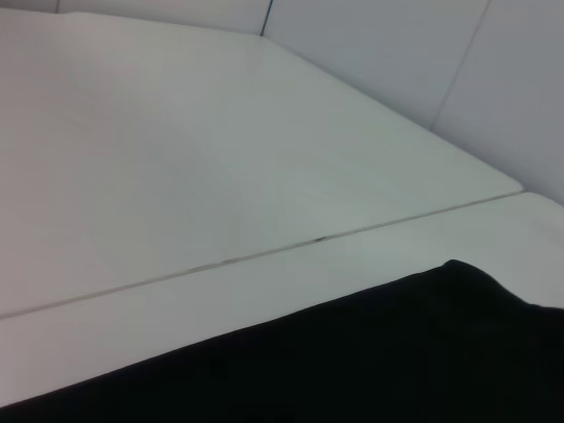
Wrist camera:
(1) If you measured from the camera, would the black shirt near (x=378, y=366) or the surface at (x=383, y=33) be closer? Answer in a sentence.
Solution: The black shirt near (x=378, y=366) is in front.
(2) I want the one farther from the camera, the surface at (x=190, y=13) or the surface at (x=382, y=205). Answer in a sentence.
Solution: It would be the surface at (x=190, y=13).
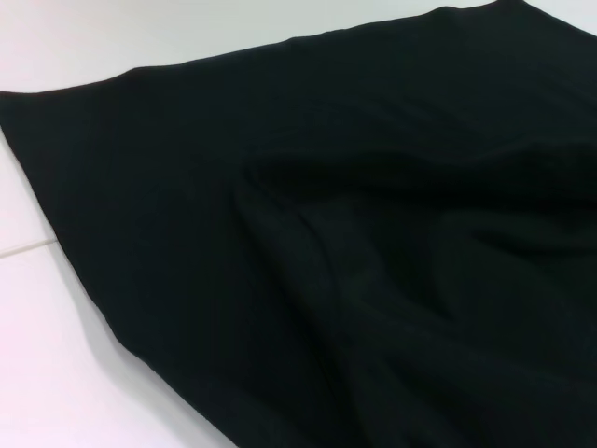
(3) If you measured from the camera, would the surface at (x=477, y=395) or the shirt near (x=354, y=243) be closer? Answer in a sentence.
Solution: The surface at (x=477, y=395) is in front.
(4) I want the one farther from the camera, the surface at (x=409, y=411) or the surface at (x=411, y=290). Answer in a sentence.
Solution: It would be the surface at (x=411, y=290).
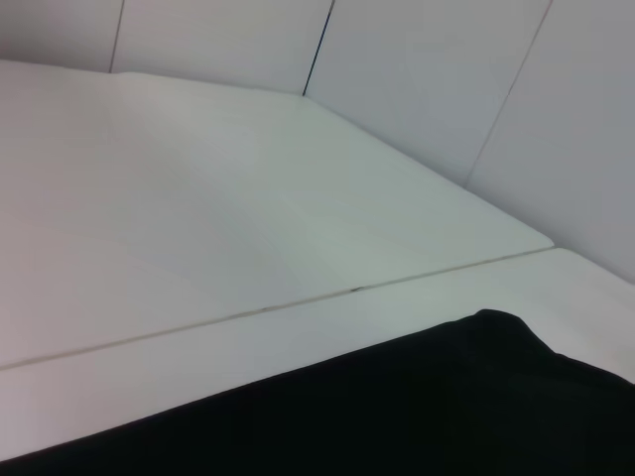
(5) If you measured from the camera, would the shirt near (x=397, y=407) or the bare table near (x=198, y=198) be closer? Answer in a sentence.
Solution: The shirt is in front.
(6) I want the one farther from the camera, the surface at (x=395, y=272) or the surface at (x=481, y=456). Answer in a sentence.
Solution: It would be the surface at (x=395, y=272).
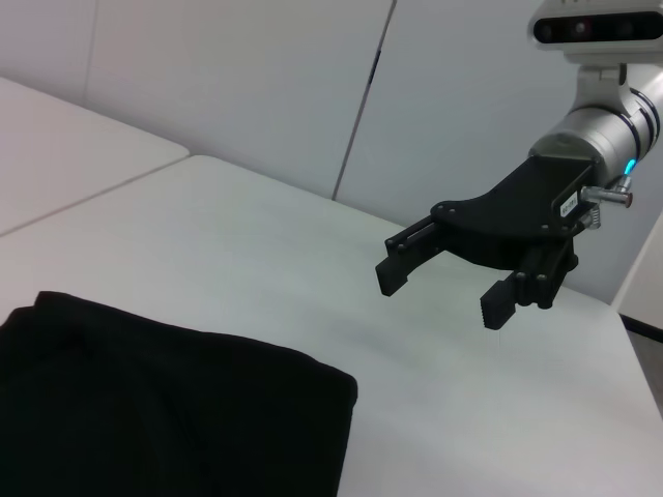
(7) I want the one farther from the camera, the surface at (x=220, y=353) or the surface at (x=291, y=207). Answer in a sentence.
Solution: It would be the surface at (x=291, y=207).
